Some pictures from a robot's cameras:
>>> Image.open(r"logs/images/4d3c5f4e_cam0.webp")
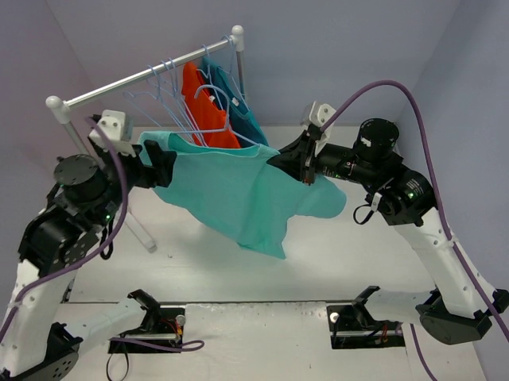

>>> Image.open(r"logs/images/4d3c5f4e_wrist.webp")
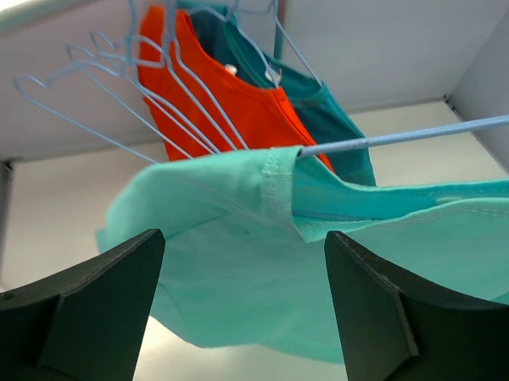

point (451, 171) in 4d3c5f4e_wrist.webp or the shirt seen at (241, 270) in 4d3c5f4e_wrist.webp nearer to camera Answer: Point (451, 171) in 4d3c5f4e_wrist.webp and the shirt seen at (241, 270) in 4d3c5f4e_wrist.webp differ in depth, and the closer of them is the shirt seen at (241, 270) in 4d3c5f4e_wrist.webp.
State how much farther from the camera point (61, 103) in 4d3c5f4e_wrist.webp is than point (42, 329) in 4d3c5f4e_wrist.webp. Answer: Measured from the camera, point (61, 103) in 4d3c5f4e_wrist.webp sits behind point (42, 329) in 4d3c5f4e_wrist.webp by 59.2 cm.
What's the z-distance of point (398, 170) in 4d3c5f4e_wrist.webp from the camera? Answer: Along the camera's viewing axis, point (398, 170) in 4d3c5f4e_wrist.webp is 78.3 cm out.
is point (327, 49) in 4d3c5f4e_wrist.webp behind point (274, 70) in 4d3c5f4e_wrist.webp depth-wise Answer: yep
